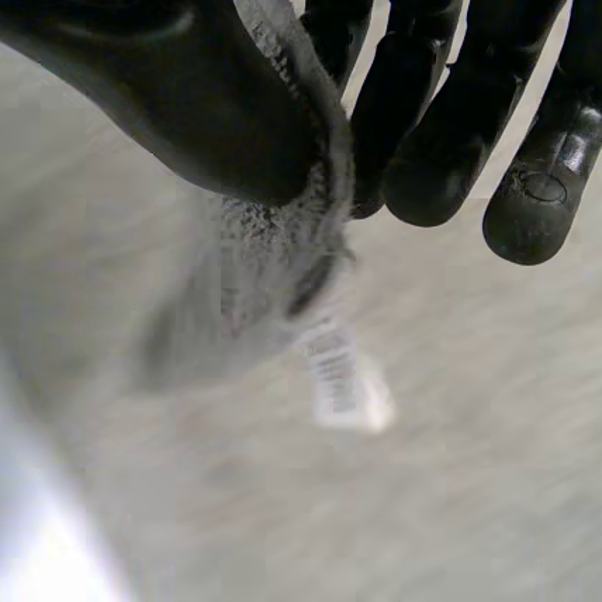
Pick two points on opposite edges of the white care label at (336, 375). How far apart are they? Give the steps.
Actual size ~ 6.8 cm
Edge pixels: (314, 380), (377, 368)
Size in the image = sqrt((377 - 314)**2 + (380 - 368)**2) = 64 px
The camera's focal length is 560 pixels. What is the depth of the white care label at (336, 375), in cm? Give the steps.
Depth = focal length * actual size / size in the image = 560 * 6.8 / 64 = 59.5 cm
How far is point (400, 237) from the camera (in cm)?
59.8
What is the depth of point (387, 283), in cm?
59.4
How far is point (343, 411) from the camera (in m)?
0.584
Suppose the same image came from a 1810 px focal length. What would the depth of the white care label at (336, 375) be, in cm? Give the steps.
Depth = focal length * actual size / size in the image = 1810 * 6.8 / 64 = 192.3 cm
